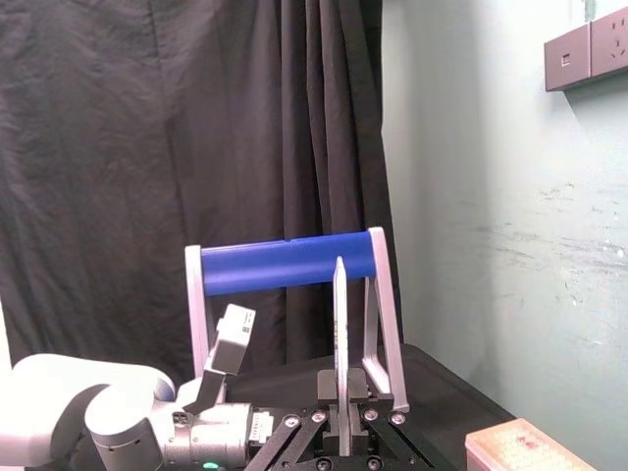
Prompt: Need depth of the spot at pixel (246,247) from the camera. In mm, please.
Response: Approximately 570 mm.

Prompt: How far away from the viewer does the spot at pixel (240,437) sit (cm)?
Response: Approximately 35.6 cm.

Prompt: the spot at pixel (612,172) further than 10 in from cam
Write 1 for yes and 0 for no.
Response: 1

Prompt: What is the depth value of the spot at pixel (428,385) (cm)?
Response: Approximately 65.3 cm.

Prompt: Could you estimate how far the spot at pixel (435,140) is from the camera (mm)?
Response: Approximately 1112 mm.

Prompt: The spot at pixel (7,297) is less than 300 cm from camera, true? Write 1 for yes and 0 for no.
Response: 1

